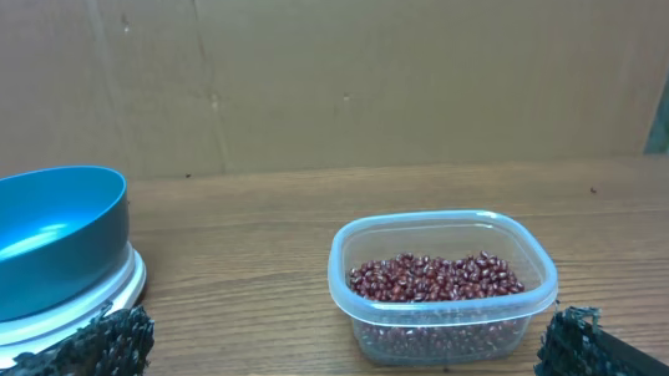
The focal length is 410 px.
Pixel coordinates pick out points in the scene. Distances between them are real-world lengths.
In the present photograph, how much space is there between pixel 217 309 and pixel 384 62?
0.39 m

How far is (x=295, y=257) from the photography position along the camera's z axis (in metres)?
0.43

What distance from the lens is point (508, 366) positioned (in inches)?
11.47

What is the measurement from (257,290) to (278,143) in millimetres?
284

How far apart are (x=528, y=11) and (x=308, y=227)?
1.342 feet

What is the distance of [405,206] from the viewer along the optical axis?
1.684 ft

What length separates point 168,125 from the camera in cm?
60.8

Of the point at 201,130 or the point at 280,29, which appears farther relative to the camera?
the point at 201,130

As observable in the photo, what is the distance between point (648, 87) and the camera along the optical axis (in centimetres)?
56.8

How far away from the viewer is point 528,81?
1.865ft

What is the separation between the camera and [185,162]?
0.63 meters

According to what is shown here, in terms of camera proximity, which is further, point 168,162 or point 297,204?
point 168,162

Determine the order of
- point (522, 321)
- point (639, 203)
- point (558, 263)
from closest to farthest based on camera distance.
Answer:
point (522, 321) < point (558, 263) < point (639, 203)

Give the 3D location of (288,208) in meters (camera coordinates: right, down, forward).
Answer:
(-0.059, 0.026, 0.526)

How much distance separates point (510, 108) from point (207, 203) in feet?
1.49

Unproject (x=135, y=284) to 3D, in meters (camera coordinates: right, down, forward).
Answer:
(-0.179, 0.087, 0.371)

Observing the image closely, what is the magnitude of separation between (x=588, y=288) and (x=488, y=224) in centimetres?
11.8

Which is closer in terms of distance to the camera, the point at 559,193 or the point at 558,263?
the point at 558,263

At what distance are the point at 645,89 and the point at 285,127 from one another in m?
0.53

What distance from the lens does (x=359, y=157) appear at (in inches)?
24.60

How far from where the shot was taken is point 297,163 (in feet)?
2.07

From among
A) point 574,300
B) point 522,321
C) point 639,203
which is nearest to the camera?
point 522,321

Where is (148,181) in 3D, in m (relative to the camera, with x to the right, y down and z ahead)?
(-0.285, -0.011, 0.633)
